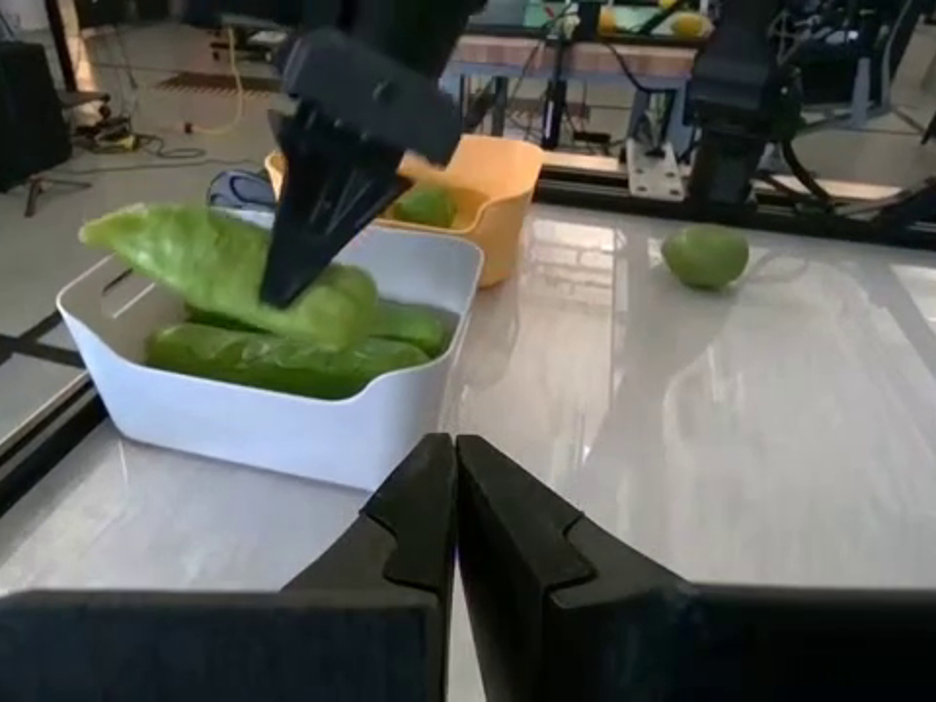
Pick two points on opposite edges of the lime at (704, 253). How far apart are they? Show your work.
Real span ≈ 4.7 cm
Edge pixels: (704, 225), (704, 287)
Span in the image = 287 − 225 = 62 px
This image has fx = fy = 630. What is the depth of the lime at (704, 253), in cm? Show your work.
Distance = focal length × real span / span in the image = 630 × 4.7 / 62 = 47.8 cm
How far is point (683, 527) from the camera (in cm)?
29.7
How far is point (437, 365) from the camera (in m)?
0.27
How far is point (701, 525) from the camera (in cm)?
29.8
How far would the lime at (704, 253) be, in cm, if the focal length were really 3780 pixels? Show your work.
Distance = focal length × real span / span in the image = 3780 × 4.7 / 62 = 286.5 cm
